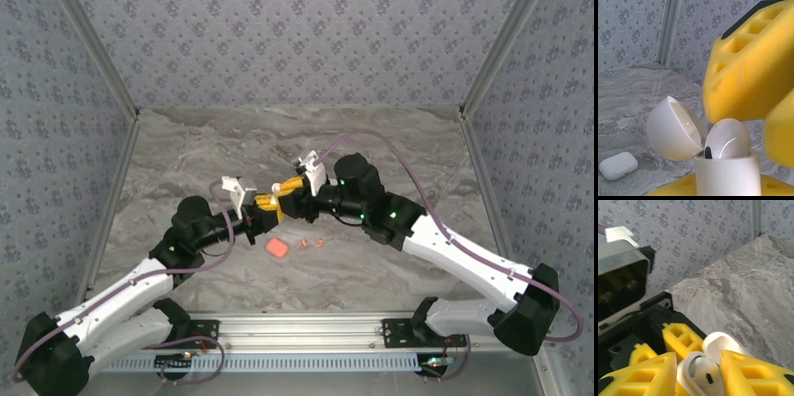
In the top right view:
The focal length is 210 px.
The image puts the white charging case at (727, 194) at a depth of 0.058 meters.
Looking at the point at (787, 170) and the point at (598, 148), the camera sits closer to the point at (598, 148).
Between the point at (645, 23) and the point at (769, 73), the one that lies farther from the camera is the point at (645, 23).
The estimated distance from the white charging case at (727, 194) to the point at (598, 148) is 0.434 meters.
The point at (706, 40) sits 0.817 meters from the camera.
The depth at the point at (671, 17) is 0.855 meters.
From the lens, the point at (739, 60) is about 0.080 meters away.
